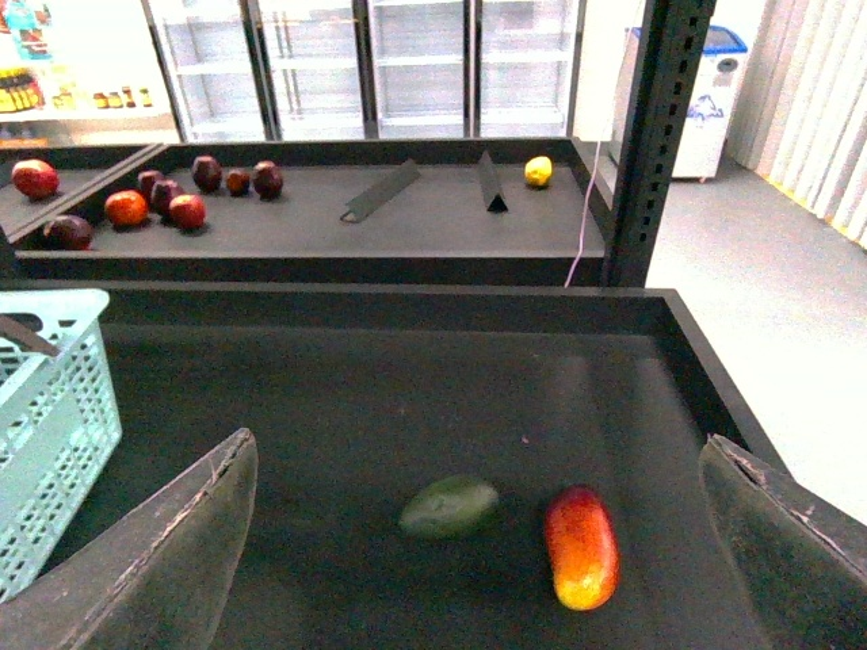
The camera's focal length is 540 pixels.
Q: How far should the end effector advance along its axis to be level with the avocado at (x=450, y=505)? Tell me briefly.
A: Approximately 28.3 centimeters.
Q: What's the vertical misalignment between the gripper heading and the avocado at (x=450, y=505), seen in the wrist cam? Tell me briefly.
A: A correction of 32.9 centimeters down.
